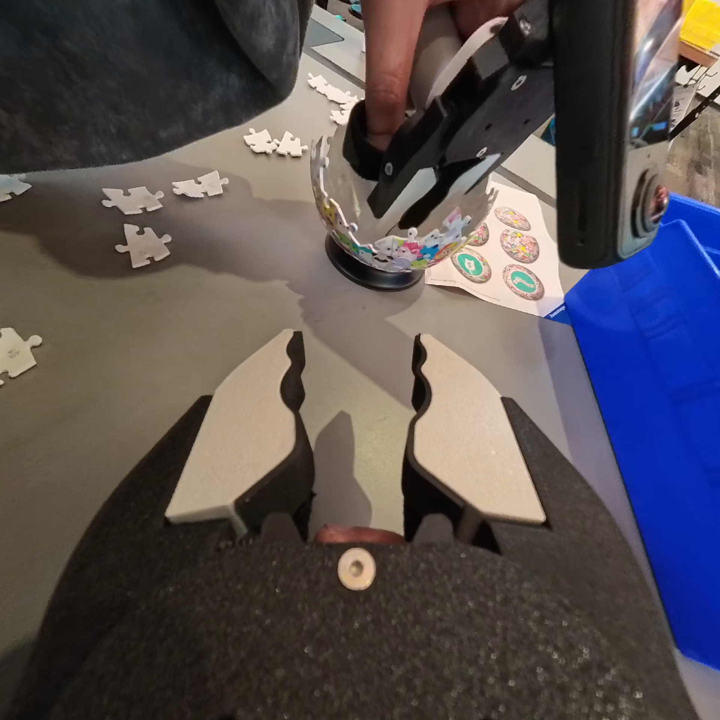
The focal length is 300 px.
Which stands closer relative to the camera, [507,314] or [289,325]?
[289,325]

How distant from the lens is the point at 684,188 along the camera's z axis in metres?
2.440

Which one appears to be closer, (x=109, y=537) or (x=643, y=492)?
(x=109, y=537)

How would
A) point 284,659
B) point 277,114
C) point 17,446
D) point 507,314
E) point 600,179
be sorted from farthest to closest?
point 277,114, point 507,314, point 17,446, point 600,179, point 284,659

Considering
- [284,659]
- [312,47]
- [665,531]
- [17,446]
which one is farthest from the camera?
[312,47]

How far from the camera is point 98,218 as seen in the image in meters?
0.216

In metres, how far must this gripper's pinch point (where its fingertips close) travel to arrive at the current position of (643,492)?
0.218

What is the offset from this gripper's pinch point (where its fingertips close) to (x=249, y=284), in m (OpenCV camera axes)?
(-0.080, -0.045, 0.078)

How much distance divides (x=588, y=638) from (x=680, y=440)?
0.214m

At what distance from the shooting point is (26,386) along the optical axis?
0.514ft

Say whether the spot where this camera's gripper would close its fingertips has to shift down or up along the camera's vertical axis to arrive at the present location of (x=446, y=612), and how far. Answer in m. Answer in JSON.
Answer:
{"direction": "down", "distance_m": 0.048}

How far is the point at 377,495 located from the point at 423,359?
101mm

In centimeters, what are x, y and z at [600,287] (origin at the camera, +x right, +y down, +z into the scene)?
(20.3, -6.1, 25.5)

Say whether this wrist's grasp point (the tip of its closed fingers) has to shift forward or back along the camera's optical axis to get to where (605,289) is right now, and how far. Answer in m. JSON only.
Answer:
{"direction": "forward", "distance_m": 0.108}

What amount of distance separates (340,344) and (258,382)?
0.122 metres

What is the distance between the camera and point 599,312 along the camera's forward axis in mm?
254

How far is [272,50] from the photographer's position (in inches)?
5.30

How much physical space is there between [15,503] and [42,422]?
0.037 metres

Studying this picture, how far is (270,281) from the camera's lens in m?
0.227

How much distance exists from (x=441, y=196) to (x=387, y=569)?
224 millimetres

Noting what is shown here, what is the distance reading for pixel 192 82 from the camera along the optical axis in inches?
5.55

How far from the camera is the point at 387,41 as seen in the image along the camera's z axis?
0.136 m

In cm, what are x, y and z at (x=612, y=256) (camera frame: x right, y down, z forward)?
(10.2, -4.2, 12.2)

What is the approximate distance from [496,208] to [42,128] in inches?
14.91

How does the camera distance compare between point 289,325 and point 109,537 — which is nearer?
point 109,537

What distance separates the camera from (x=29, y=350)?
16.4 centimetres

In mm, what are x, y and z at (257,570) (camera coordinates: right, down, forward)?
(-17, 34, 49)
